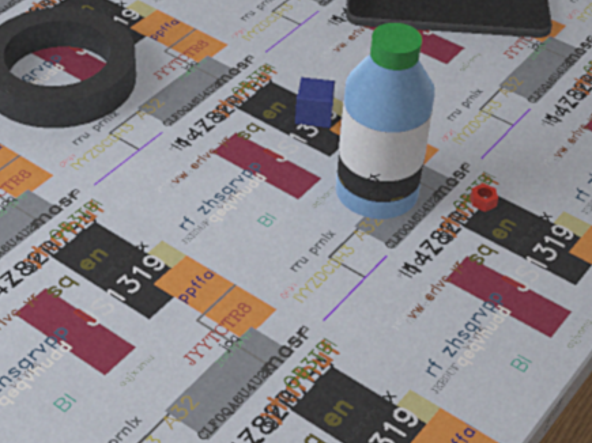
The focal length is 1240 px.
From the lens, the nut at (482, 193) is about 32.5 in away.
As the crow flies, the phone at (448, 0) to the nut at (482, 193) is 8.4 in.
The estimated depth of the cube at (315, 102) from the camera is 33.6 in.
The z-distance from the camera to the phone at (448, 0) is 38.3 in.
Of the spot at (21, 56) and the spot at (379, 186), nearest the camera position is the spot at (379, 186).
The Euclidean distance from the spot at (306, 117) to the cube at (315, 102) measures 0.6 in.
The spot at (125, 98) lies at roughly 34.6 in from the camera.
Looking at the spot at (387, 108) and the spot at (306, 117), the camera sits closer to the spot at (387, 108).
